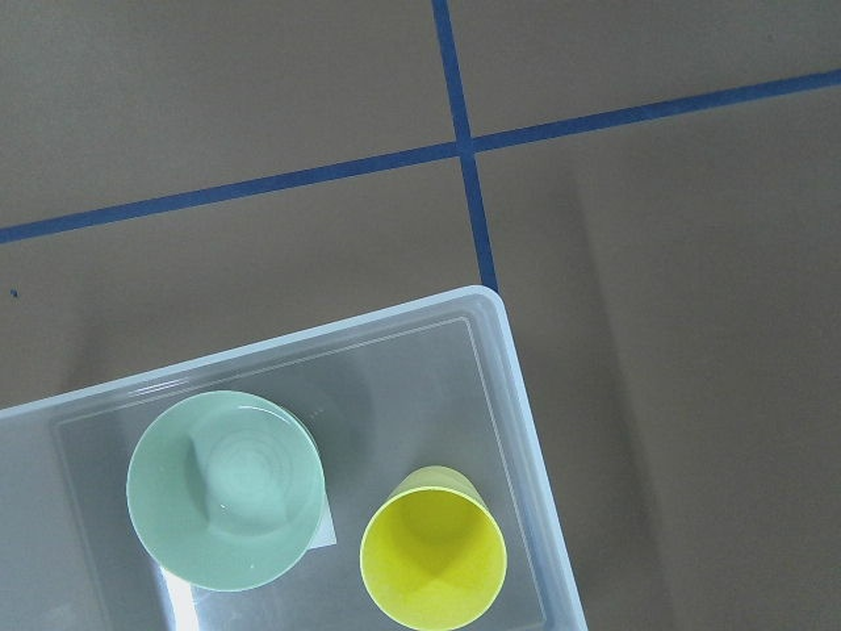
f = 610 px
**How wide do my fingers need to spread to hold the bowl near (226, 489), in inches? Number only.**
4.7

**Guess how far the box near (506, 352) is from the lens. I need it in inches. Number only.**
12.6

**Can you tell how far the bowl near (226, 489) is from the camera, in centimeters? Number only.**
40.3

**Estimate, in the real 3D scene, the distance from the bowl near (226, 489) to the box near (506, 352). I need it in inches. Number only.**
8.4

